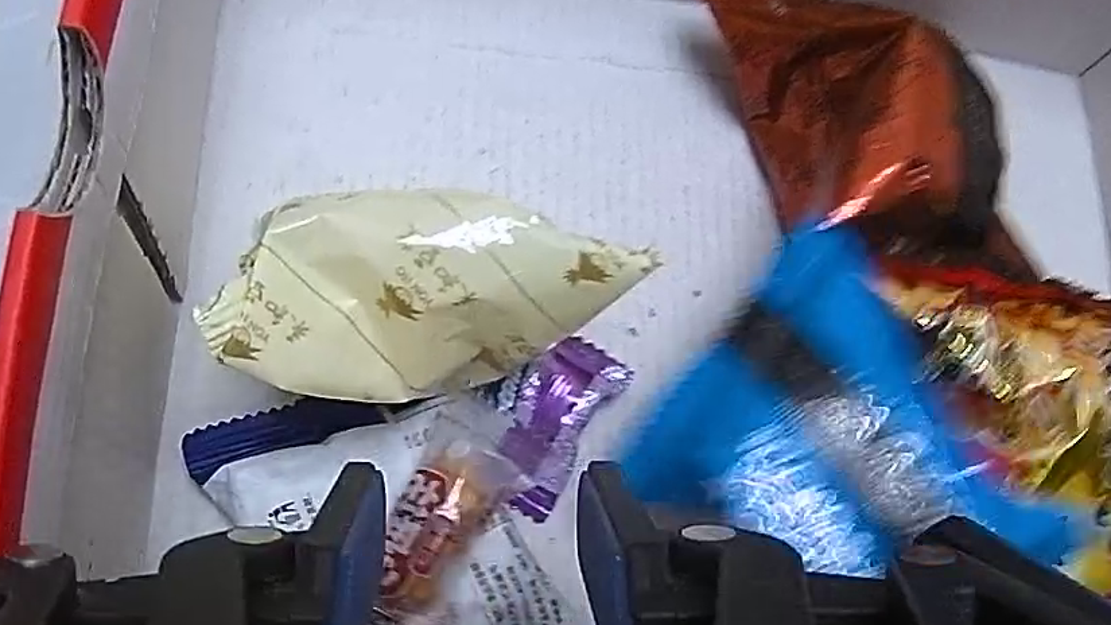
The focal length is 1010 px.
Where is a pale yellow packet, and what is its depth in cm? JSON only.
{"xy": [383, 294], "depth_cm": 17.8}
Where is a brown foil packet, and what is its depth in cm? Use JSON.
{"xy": [869, 119], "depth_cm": 21.1}
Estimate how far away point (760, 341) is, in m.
0.199
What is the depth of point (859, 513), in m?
0.177
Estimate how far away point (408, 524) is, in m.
0.194
